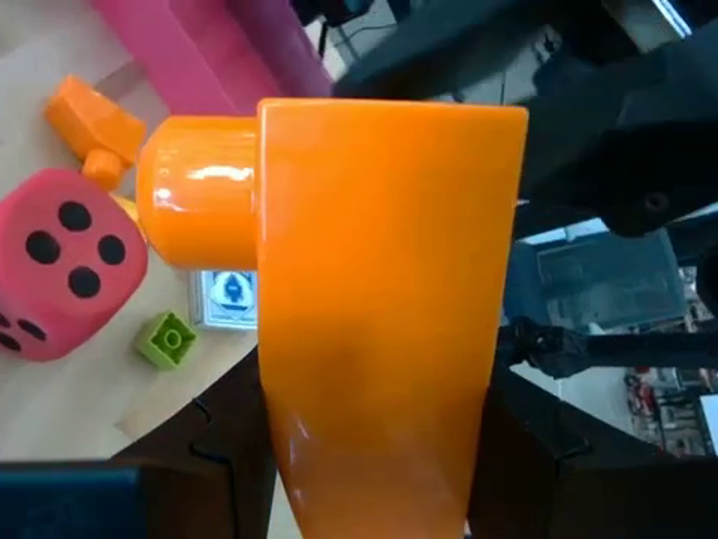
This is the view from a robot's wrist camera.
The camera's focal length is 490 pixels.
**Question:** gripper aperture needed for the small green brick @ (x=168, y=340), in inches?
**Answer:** about 1.4 in

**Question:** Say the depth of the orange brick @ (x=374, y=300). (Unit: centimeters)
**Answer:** about 7.3 cm

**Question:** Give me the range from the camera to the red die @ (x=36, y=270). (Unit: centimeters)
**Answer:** about 23.5 cm

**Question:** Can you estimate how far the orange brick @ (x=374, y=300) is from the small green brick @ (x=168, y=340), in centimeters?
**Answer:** about 31.5 cm

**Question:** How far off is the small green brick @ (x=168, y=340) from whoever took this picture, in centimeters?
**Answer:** about 36.0 cm

